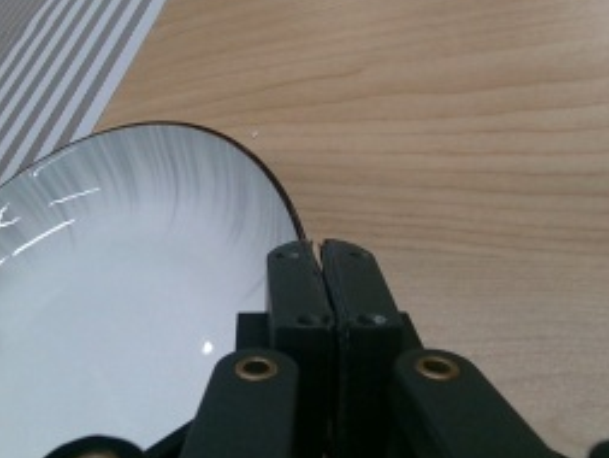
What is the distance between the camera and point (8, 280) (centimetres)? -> 19.8 cm
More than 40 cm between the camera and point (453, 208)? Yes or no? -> no
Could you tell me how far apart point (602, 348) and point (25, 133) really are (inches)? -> 12.4 in
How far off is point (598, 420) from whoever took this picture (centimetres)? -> 12.2 cm
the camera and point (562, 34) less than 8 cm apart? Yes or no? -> no
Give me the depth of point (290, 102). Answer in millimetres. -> 227 mm
